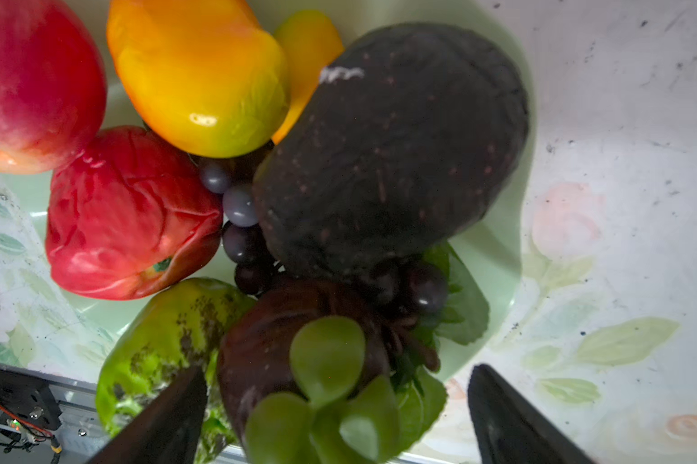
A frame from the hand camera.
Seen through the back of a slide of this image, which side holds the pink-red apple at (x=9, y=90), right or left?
right
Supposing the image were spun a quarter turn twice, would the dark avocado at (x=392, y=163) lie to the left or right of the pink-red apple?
left
